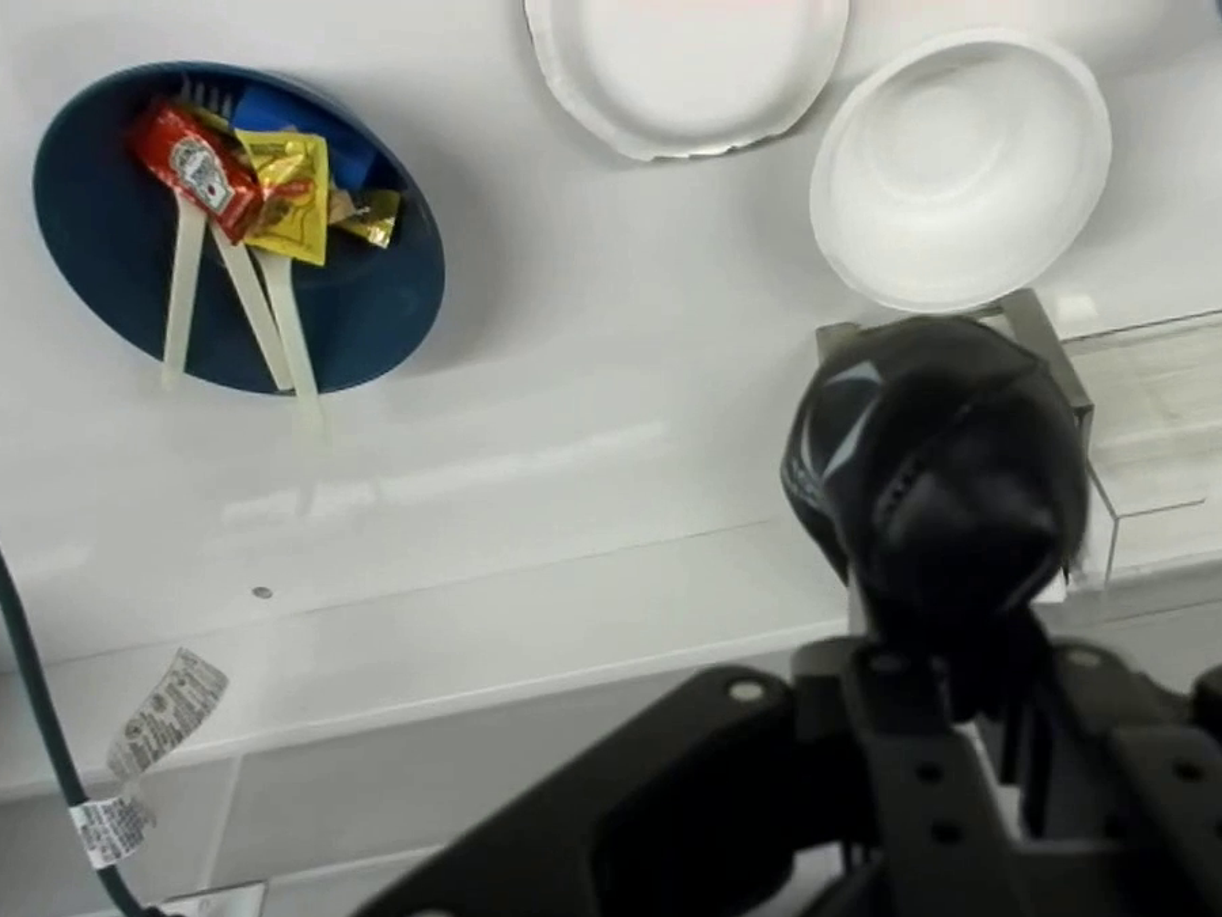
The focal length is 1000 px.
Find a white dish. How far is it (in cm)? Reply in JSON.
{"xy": [695, 63], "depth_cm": 46.9}
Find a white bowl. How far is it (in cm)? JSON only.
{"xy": [959, 165], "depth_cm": 54.8}
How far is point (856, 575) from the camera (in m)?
0.141
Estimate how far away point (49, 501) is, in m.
0.646
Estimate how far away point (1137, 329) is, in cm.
65.4
